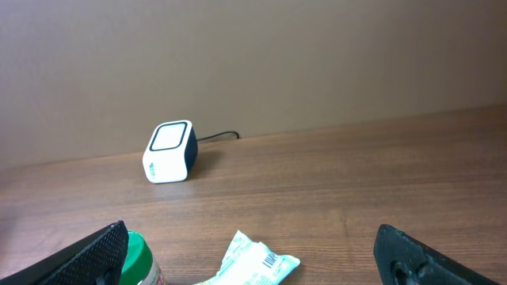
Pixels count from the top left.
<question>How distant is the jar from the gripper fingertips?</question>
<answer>That's about 18.9 centimeters.</answer>
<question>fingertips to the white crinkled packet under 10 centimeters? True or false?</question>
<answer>false</answer>
